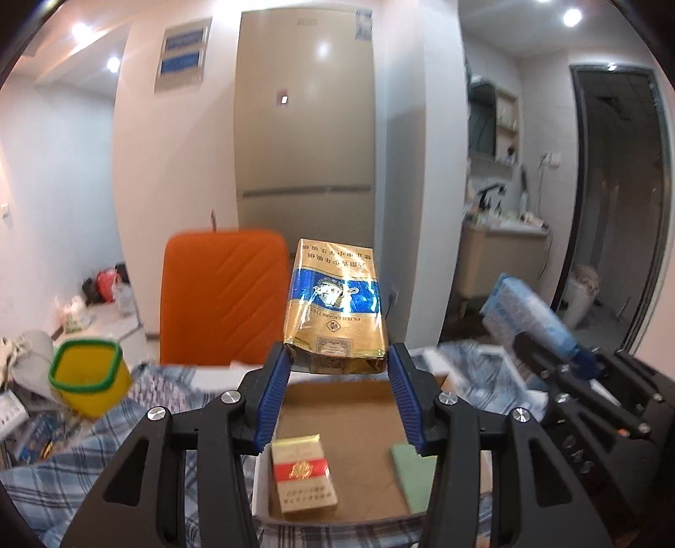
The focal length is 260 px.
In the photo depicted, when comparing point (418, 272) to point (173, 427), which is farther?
point (418, 272)

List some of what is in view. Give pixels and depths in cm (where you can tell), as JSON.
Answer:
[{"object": "open cardboard box", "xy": [337, 404], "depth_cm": 31.8}, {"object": "blue plaid cloth", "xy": [55, 484]}, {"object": "fridge", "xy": [306, 126], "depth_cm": 77.9}]

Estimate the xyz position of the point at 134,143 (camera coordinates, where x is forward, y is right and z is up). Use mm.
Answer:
(996, -1164, 794)

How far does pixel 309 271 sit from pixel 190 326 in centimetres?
55.2

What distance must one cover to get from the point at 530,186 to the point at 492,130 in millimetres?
547

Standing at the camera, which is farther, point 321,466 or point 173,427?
point 321,466

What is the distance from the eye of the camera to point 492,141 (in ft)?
4.376

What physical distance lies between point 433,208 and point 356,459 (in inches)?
41.93

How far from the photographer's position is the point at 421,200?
107.1cm

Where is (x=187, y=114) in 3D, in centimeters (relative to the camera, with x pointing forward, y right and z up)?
(102.1, -80.7, 91.2)

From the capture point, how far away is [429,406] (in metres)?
0.073

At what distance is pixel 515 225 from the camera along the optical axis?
1287 mm

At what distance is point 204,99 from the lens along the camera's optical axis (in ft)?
3.315

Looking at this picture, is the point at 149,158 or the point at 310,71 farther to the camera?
the point at 149,158

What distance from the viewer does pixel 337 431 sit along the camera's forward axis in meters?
0.280

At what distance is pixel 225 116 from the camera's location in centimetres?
108.2

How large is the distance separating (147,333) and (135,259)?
573 mm

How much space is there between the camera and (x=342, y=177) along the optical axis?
2.883ft
